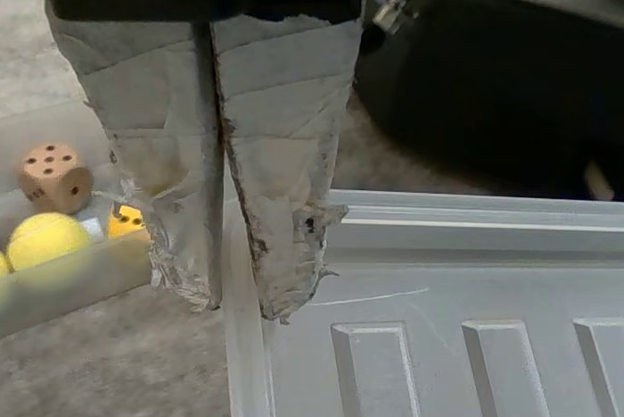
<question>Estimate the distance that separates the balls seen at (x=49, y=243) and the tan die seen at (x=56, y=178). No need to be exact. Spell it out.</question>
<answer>Eighty-four millimetres</answer>
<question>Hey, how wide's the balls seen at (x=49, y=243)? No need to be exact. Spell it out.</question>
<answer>Sixty-two millimetres</answer>
